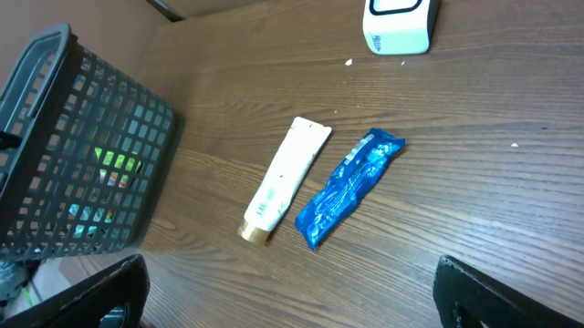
Keeping the large grey plastic basket at (88, 140) where it is, which way must the white tube be moved to reach it, right or left?
Left.
Is the gold cap at (254, 235) to the right of the large grey plastic basket at (88, 140) or to the left of it, in the image?
Right.
Does the gold cap at (254, 235) need to move down or up in the image so that it reaches the white tube?
Up.
Which way in the image, up or down, should the robot move the large grey plastic basket at (88, 140) to put it at the gold cap at (254, 235)?
Down.
